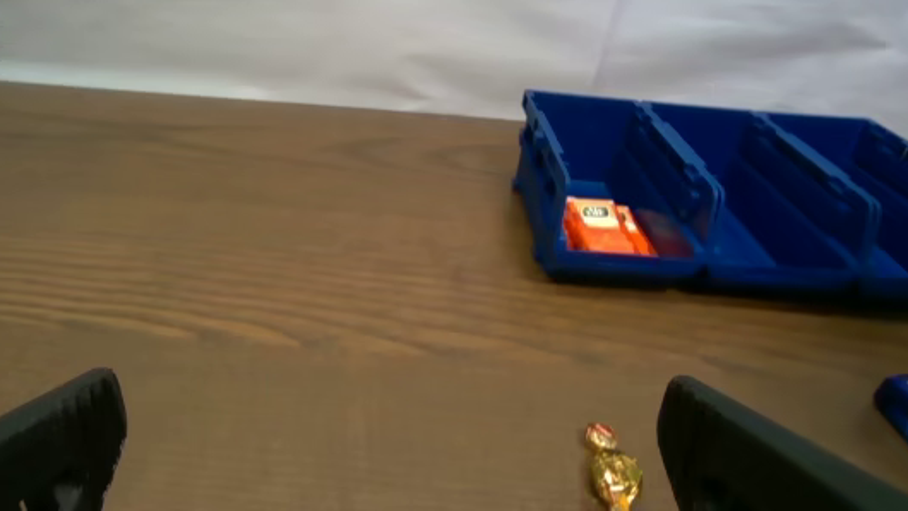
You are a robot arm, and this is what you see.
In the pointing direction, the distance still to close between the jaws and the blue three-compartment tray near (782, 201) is thirty-two centimetres.
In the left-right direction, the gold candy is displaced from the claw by ten centimetres to the right.
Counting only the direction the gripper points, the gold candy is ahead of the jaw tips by eleven centimetres.
